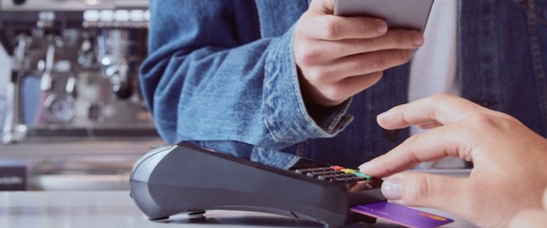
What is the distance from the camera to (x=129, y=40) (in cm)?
210

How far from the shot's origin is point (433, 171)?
2.77 feet

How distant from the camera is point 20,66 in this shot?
2.12 meters

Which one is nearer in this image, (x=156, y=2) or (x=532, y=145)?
(x=532, y=145)

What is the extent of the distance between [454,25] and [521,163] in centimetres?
55

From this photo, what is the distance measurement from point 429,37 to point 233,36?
272 mm

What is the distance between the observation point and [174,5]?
1.03 meters

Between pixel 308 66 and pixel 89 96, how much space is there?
146 cm

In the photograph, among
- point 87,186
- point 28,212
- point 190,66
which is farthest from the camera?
point 87,186

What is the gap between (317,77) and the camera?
0.77 meters

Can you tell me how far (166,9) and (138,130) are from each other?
1.07 meters

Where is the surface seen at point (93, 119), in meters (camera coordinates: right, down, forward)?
(-0.49, 0.01, 2.11)

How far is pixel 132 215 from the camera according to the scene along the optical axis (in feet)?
2.13

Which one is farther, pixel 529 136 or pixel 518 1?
pixel 518 1

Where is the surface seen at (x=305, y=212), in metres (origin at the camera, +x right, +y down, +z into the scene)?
(0.02, 0.07, 0.55)

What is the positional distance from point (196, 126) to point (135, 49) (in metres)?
1.16

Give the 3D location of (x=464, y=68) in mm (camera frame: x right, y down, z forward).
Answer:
(259, -61, 1044)

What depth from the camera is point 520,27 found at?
3.60ft

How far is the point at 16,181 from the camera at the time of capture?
75.3 inches

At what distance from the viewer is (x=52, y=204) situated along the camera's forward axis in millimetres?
739

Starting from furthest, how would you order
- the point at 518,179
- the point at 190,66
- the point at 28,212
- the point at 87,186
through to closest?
1. the point at 87,186
2. the point at 190,66
3. the point at 28,212
4. the point at 518,179

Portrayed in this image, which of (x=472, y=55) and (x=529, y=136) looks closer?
(x=529, y=136)

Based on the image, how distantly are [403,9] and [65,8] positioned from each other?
1.58 meters
